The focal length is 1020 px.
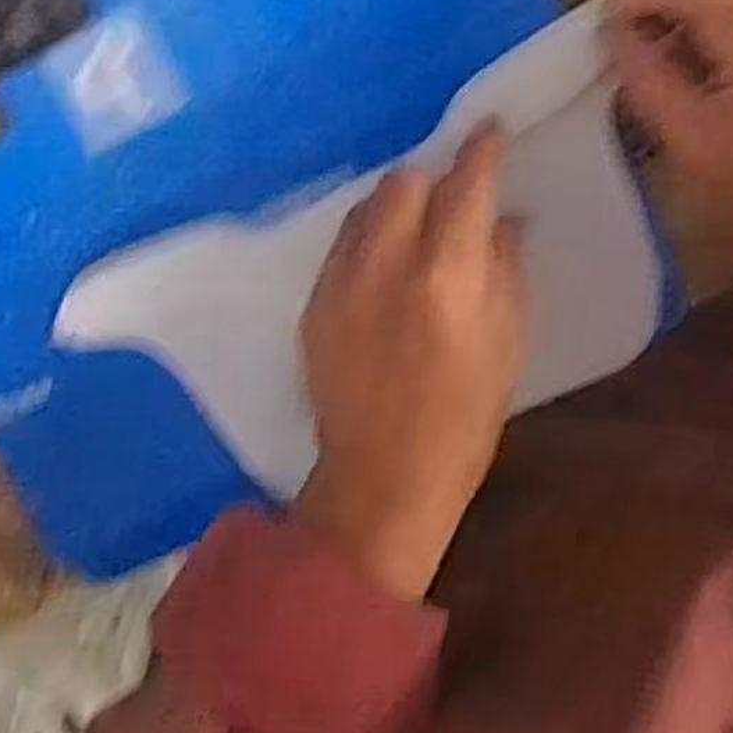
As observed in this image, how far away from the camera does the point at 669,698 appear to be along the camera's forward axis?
12.75 inches

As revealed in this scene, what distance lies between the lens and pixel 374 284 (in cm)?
35.3

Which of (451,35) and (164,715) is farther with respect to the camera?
(451,35)

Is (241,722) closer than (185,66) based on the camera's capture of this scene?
Yes

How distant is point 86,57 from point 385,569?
0.771 feet

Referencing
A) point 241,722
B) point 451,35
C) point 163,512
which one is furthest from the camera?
point 163,512

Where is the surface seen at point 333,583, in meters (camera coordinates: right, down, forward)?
(-0.011, 0.071, 0.354)

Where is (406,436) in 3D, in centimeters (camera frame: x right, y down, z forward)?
(1.4, 2.3, 35.3)

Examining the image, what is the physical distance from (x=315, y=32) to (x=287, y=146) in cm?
4.8

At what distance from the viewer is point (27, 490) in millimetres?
468

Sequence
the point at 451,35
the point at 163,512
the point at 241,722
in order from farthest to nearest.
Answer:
the point at 163,512, the point at 451,35, the point at 241,722

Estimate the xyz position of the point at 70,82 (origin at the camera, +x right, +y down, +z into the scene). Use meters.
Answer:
(-0.121, -0.117, 0.414)

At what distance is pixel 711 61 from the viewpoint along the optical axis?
1.094 feet

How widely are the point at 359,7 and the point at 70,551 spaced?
269 mm

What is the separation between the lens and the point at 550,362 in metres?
0.437

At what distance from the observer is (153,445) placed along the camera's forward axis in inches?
18.03

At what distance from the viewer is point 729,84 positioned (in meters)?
0.332

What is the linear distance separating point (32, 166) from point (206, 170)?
0.239 feet

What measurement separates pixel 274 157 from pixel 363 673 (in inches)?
8.05

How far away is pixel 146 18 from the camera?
1.328ft

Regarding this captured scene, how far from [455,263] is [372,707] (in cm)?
15.0

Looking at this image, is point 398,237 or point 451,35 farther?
point 451,35

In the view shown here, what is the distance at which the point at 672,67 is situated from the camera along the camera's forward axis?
34.8 centimetres
